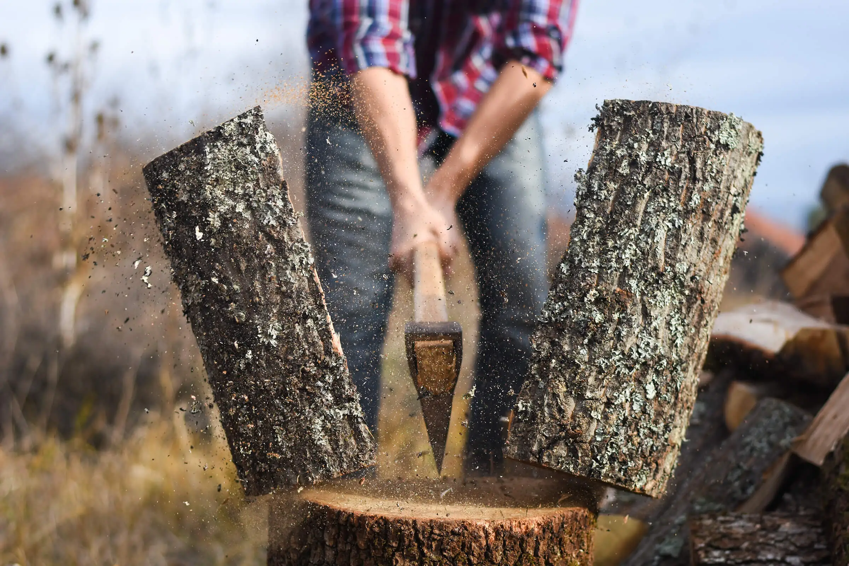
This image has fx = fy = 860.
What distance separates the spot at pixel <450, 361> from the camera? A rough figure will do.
About 846 millimetres
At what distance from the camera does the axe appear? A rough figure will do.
About 835 millimetres
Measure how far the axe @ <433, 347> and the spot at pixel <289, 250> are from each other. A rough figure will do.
About 170 millimetres
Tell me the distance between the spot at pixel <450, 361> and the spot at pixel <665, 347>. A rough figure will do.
About 214 millimetres
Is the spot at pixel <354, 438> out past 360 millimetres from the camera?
Yep
